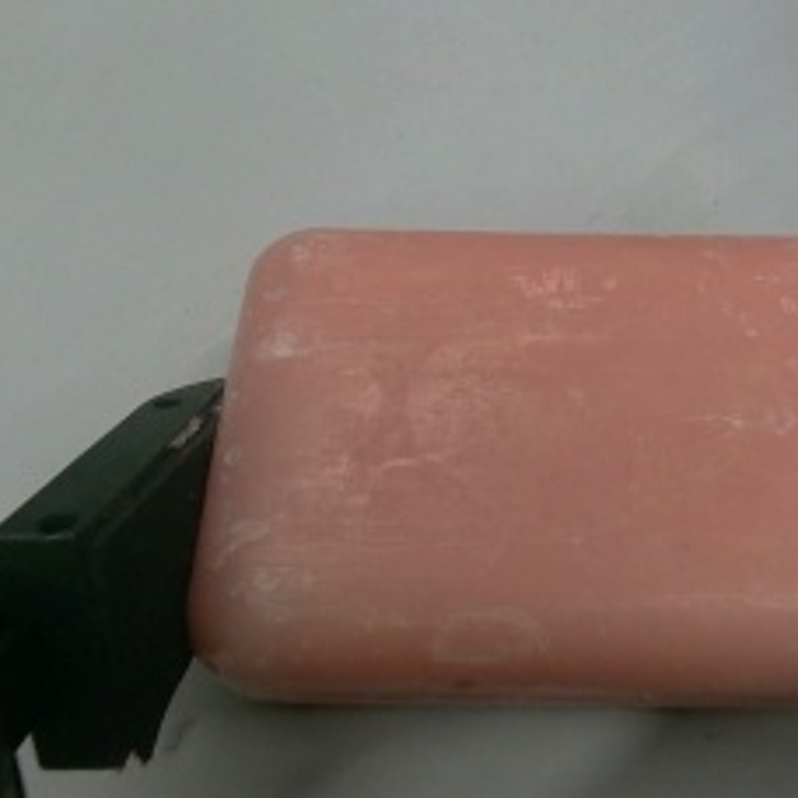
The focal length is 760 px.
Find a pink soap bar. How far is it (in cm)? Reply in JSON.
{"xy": [575, 495], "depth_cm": 7.0}
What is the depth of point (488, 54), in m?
0.148
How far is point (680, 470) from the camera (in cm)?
7.1
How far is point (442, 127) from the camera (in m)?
0.138
